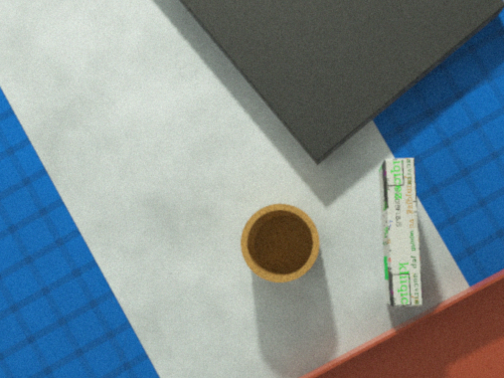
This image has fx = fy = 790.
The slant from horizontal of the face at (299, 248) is 0°.
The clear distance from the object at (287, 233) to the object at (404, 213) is 2 inches.
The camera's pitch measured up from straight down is 8°.
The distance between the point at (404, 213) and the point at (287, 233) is 4 inches.
